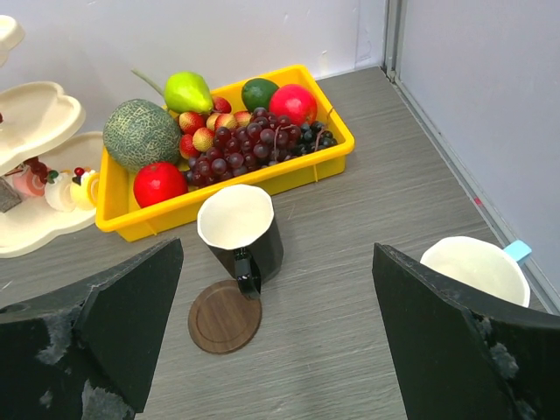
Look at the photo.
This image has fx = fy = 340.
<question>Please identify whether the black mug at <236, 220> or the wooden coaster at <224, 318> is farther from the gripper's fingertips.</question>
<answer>the wooden coaster</answer>
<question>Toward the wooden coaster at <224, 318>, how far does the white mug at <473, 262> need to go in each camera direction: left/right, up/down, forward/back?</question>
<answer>left: 0.238 m, down: 0.082 m, forward: 0.100 m</answer>
